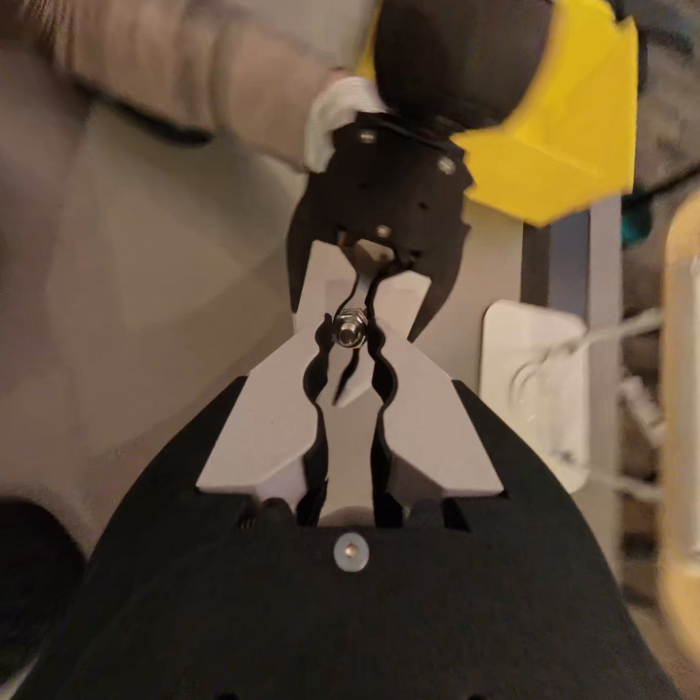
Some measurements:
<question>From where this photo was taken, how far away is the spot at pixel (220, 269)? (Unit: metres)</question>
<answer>0.287 metres</answer>
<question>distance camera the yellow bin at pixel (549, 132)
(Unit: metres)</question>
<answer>0.419 metres</answer>
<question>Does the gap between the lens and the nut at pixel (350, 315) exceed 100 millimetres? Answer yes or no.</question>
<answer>yes</answer>
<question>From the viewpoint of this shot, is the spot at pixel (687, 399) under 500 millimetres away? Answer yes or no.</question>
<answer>yes</answer>
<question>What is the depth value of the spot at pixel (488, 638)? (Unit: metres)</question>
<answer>0.041 metres</answer>
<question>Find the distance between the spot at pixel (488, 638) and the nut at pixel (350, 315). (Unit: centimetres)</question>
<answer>11.7 centimetres</answer>
